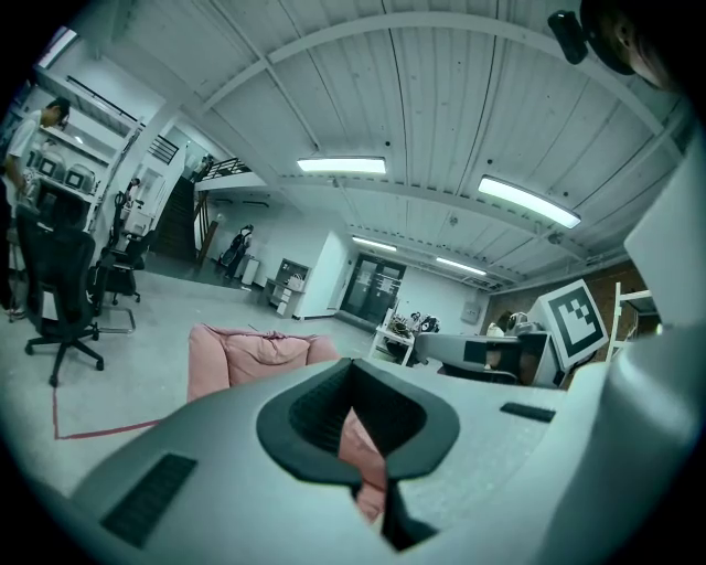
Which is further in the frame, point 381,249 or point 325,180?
point 381,249

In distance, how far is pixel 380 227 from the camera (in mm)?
4137

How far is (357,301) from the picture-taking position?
5.129m

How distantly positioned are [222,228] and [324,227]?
12.048 feet

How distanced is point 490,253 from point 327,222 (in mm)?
3877

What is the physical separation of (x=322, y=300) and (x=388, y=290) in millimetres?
1984

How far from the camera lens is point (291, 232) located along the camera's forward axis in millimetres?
4155

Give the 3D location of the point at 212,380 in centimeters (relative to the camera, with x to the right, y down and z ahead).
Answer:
(-37.1, 27.2, 33.3)

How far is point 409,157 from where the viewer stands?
1.726 metres

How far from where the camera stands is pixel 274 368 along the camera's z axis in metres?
0.567

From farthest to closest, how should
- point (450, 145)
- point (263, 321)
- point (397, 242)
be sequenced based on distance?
point (397, 242), point (263, 321), point (450, 145)

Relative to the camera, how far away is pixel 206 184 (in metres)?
4.064

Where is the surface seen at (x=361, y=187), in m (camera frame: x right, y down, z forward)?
(0.184, -1.493, 2.486)

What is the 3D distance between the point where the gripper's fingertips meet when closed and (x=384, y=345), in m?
3.200

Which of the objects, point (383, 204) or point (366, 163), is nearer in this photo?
point (366, 163)

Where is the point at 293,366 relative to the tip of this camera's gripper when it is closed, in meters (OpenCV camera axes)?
(-0.245, 0.319, 0.533)

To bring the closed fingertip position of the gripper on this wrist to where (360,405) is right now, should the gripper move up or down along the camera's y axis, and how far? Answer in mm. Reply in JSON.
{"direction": "down", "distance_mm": 28}

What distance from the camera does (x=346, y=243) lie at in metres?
4.849

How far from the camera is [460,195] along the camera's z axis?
1.981m

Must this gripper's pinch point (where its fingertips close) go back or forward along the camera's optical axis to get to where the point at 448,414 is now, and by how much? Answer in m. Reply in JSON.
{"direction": "back", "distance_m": 0.063}

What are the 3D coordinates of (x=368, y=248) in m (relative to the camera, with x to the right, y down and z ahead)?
(0.588, -0.948, 5.065)

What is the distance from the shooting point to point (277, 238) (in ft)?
13.813

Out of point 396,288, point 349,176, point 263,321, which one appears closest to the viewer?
point 349,176

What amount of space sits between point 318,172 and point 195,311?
3.035 meters

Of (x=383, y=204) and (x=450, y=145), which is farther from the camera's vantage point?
(x=383, y=204)

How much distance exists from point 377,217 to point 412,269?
213.6cm

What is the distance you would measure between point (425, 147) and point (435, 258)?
3377 millimetres
